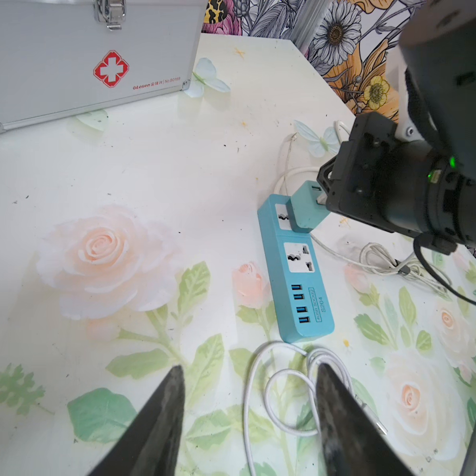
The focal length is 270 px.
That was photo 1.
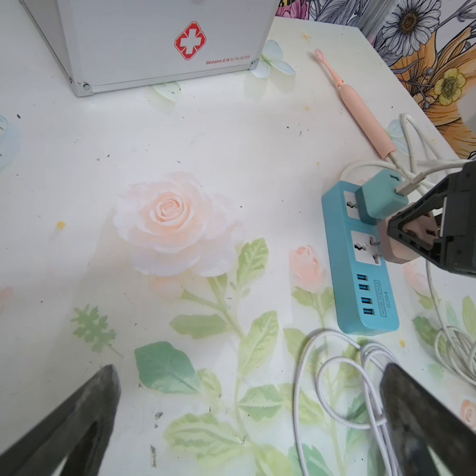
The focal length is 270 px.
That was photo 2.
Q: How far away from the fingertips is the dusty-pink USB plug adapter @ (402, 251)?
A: ~22.3 centimetres.
